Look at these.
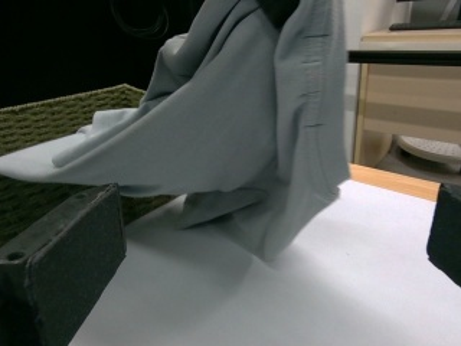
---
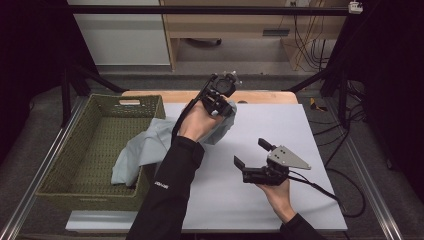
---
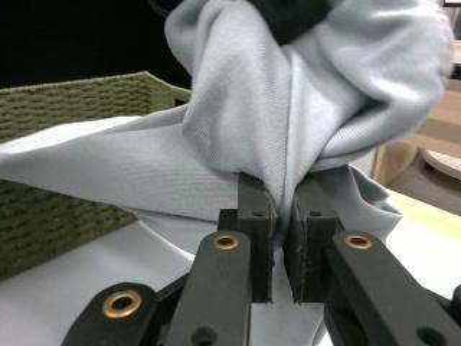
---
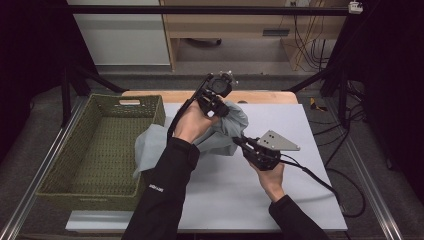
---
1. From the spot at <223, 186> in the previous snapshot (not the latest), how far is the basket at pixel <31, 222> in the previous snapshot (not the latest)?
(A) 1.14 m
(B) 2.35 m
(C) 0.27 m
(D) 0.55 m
(C) 0.27 m
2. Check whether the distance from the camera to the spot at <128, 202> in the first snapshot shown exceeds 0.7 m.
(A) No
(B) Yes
(A) No
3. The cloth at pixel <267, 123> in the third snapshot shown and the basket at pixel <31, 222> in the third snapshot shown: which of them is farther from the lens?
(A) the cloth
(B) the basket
(B) the basket
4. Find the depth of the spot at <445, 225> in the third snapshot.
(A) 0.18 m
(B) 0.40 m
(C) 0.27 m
(B) 0.40 m
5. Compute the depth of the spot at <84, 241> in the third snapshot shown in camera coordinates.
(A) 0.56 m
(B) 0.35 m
(B) 0.35 m
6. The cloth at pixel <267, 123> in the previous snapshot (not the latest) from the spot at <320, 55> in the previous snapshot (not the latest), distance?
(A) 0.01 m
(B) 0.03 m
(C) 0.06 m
(B) 0.03 m
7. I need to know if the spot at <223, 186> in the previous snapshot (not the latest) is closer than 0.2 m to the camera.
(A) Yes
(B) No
(A) Yes
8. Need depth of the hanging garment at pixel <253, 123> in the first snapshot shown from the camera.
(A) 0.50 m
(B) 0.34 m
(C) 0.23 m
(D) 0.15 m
(C) 0.23 m
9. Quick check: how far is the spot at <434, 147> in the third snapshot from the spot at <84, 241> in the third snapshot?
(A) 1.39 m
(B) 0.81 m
(A) 1.39 m
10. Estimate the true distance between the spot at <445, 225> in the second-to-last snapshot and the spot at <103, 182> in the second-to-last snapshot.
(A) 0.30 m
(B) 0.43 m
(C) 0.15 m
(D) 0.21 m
(B) 0.43 m
